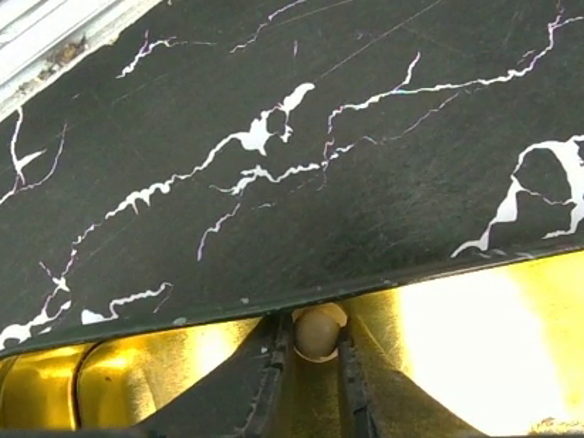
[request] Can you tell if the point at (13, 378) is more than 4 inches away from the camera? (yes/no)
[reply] Yes
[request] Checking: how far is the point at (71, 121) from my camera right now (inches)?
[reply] 7.3 inches
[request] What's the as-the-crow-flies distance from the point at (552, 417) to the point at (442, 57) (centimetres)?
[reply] 10.3 centimetres
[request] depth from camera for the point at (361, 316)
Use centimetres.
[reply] 16.4 centimetres
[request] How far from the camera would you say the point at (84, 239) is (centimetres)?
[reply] 17.8 centimetres
